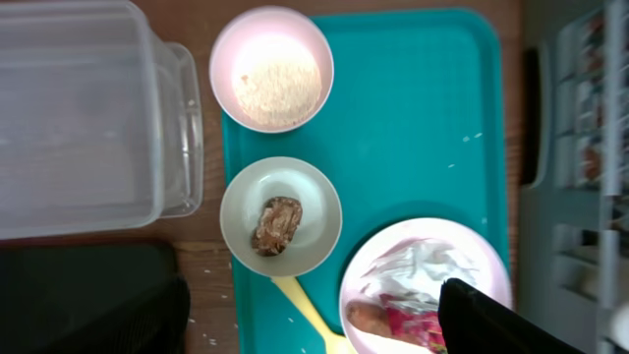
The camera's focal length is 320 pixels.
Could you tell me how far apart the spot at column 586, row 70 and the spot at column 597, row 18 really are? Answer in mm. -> 42 millimetres
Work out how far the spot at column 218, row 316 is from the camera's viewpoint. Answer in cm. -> 36.7 centimetres, roughly.
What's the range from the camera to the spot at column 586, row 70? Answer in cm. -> 28.5 centimetres from the camera.
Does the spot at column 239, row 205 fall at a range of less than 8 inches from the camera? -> no
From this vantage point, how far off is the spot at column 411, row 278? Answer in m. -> Roughly 0.317 metres from the viewpoint.
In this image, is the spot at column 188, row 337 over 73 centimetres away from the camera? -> no
